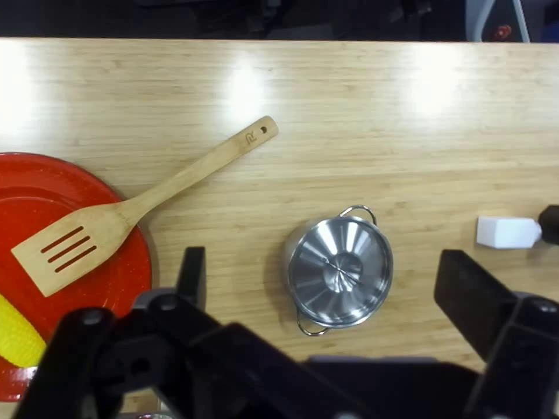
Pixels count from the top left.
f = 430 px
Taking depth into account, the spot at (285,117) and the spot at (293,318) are 236 millimetres apart.
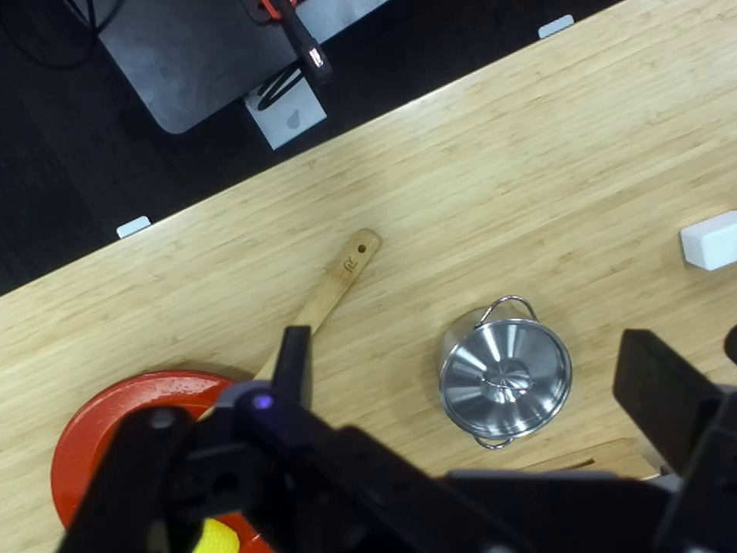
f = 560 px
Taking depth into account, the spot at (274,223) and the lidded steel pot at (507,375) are 250 millimetres apart.
